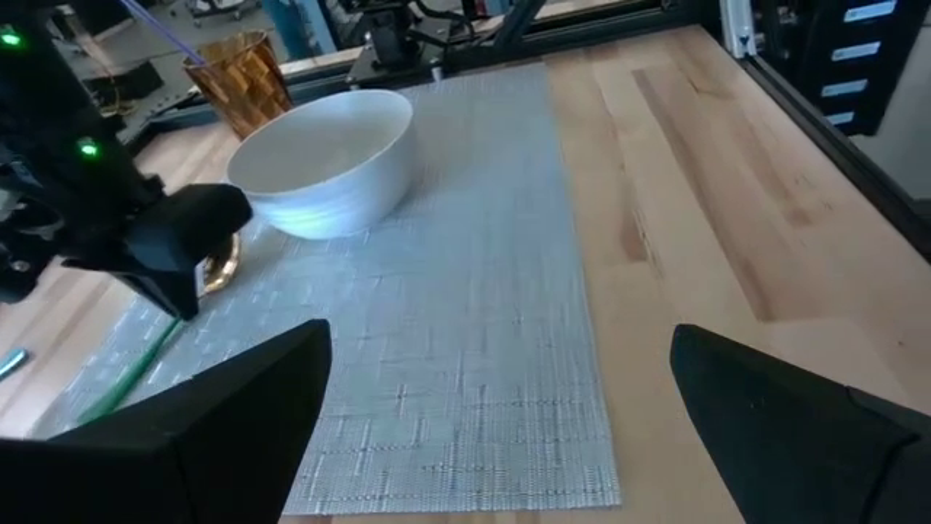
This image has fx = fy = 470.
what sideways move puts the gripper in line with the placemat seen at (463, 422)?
Left by 0.5 inches
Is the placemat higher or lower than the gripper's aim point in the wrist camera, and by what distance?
Down by 4.3 inches
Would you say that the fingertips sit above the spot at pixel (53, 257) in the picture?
No
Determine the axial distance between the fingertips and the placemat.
~4.4 inches
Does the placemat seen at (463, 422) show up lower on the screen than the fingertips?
Yes
